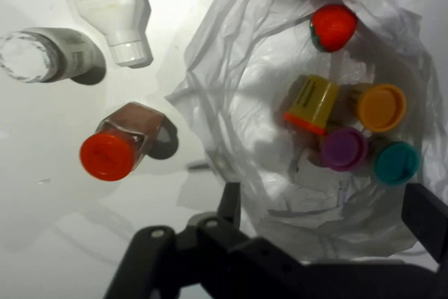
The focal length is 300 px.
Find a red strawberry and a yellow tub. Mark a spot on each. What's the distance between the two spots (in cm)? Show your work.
Red strawberry: at (334, 26), depth ≈ 30.1 cm
Yellow tub: at (315, 101), depth ≈ 32.8 cm
Difference in the image plane ≈ 7.2 cm
Depth difference = 32.8 - 30.1 = 2.7 cm
Total distance = sqrt(difference in the image plane^2 + depth difference^2) = sqrt(7.2^2 + 2.7^2) = 7.7 cm
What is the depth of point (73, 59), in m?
0.28
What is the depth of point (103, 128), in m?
0.27
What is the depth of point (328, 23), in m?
0.30
